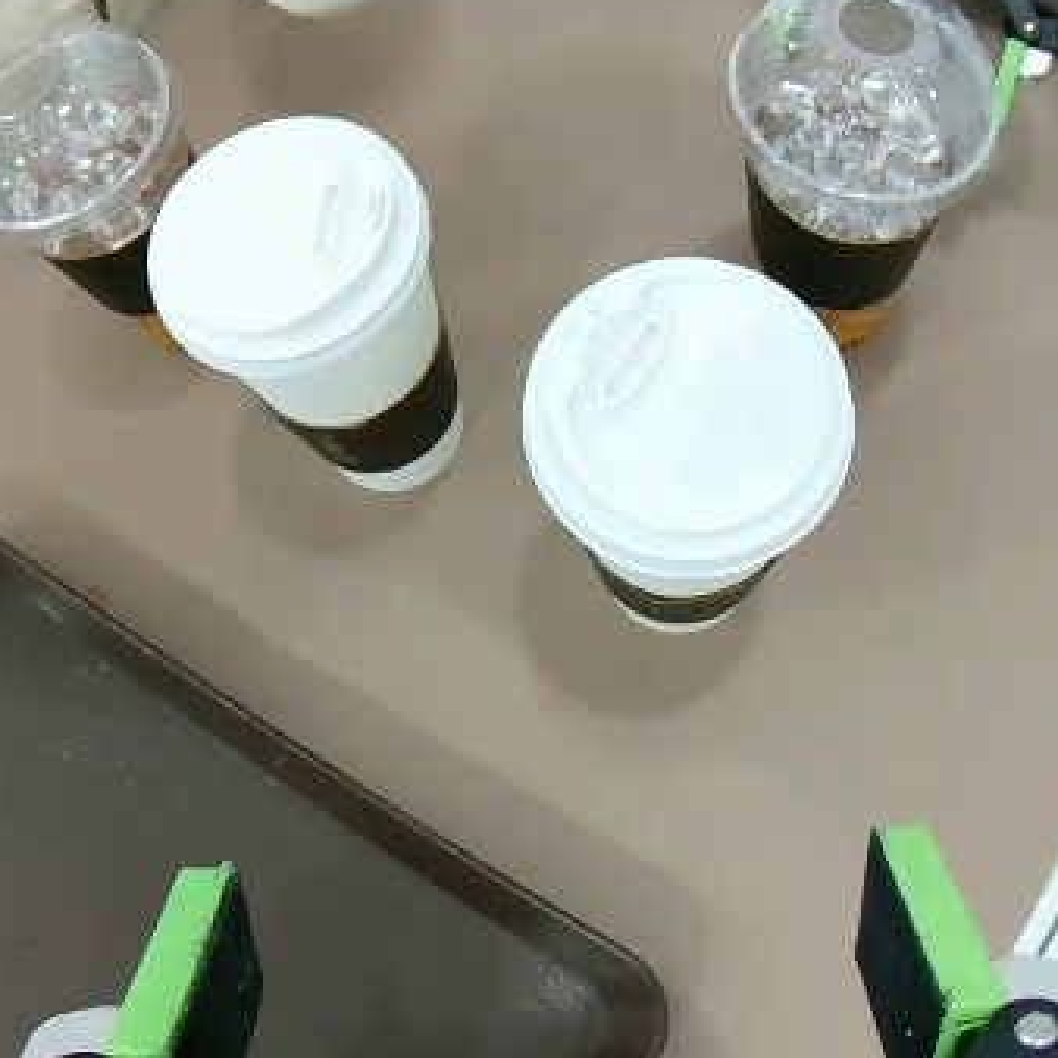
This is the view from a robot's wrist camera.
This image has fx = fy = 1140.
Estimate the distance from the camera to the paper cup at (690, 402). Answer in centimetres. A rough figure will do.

about 29 cm

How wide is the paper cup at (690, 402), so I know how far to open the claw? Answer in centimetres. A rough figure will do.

about 9 cm

